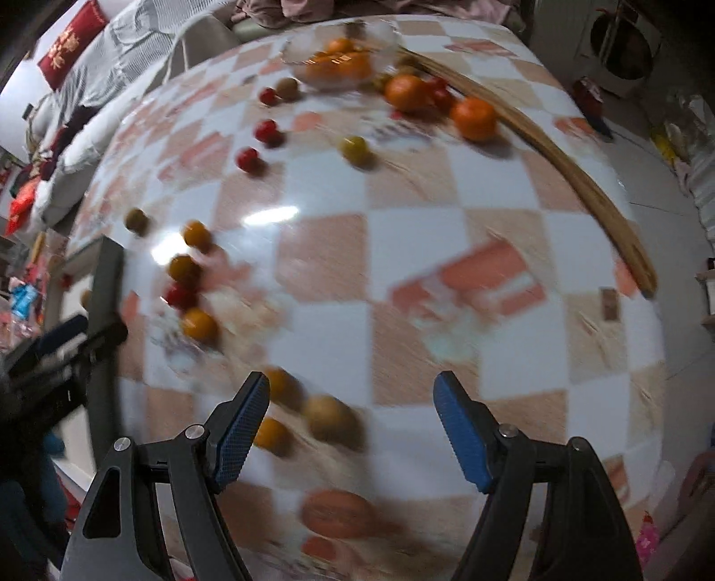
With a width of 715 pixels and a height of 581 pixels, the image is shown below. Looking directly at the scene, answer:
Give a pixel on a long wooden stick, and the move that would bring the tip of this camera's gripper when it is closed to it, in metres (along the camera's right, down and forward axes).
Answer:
(559,166), offset (0.173, -0.152, 0.028)

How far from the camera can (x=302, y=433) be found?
0.518ft

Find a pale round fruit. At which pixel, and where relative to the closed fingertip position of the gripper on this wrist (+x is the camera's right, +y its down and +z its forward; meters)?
(329, 418), offset (-0.013, 0.024, 0.008)

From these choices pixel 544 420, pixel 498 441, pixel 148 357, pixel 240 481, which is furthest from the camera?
pixel 148 357

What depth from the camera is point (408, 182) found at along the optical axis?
0.599 feet

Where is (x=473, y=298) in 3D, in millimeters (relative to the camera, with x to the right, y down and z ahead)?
(76, -4, 158)

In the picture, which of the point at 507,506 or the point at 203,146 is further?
the point at 203,146

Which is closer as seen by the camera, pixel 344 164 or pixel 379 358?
pixel 379 358

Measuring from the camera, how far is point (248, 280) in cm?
18.7

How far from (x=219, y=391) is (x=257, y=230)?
12.2cm

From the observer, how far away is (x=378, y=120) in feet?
0.663

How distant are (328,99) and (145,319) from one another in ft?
0.907

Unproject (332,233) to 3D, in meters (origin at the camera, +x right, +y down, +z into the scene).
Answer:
(-0.013, -0.049, 0.184)

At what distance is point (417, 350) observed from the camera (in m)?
0.157

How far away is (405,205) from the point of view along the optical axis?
17.9 centimetres

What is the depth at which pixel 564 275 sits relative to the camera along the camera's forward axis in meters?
0.148

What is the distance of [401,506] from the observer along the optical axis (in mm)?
136

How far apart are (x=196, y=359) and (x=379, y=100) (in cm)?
27.9

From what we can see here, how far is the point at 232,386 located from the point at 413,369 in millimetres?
122
